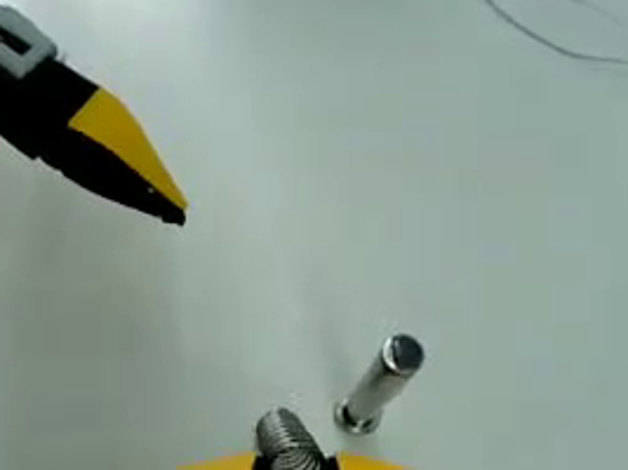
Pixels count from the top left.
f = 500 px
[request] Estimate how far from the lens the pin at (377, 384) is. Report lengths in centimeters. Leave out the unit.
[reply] 13.2
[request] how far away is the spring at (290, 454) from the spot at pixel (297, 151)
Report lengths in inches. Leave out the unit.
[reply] 6.4
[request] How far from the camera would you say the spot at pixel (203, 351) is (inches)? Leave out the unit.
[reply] 7.0
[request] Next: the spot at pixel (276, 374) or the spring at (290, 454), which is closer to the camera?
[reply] spring at (290, 454)
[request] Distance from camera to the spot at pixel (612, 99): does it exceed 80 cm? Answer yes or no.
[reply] no
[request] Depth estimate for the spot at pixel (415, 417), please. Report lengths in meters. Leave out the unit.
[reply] 0.173
